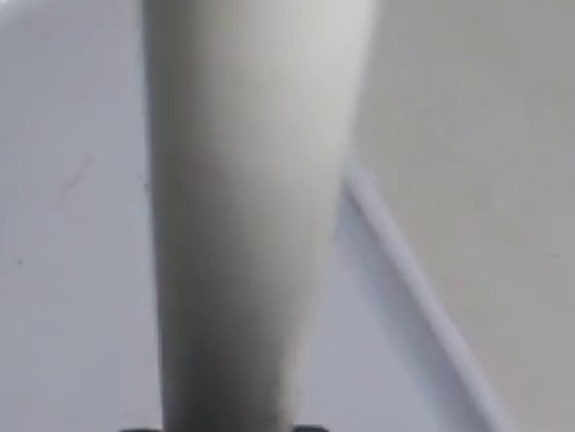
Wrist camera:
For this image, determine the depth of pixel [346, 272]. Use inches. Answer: About 12.6 inches.
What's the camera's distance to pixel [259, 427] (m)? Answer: About 0.102 meters.
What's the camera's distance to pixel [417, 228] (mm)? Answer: About 323 millimeters.
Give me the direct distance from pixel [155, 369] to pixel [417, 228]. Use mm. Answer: About 99 millimeters.
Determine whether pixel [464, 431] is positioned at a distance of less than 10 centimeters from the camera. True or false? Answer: False.
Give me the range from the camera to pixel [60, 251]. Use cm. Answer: About 30.1 centimeters.
